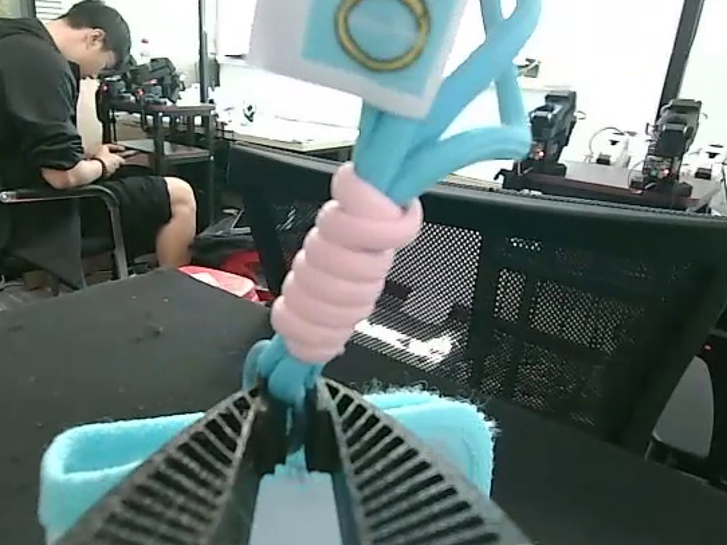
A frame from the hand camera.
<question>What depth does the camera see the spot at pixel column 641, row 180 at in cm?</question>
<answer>115.6 centimeters</answer>
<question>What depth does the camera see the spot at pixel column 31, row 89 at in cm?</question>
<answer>152.1 centimeters</answer>
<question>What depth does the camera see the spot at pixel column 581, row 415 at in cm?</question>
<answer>55.2 centimeters</answer>
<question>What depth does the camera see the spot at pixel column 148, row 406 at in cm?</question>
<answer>48.2 centimeters</answer>
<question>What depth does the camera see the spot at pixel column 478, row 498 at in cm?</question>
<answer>9.2 centimeters</answer>
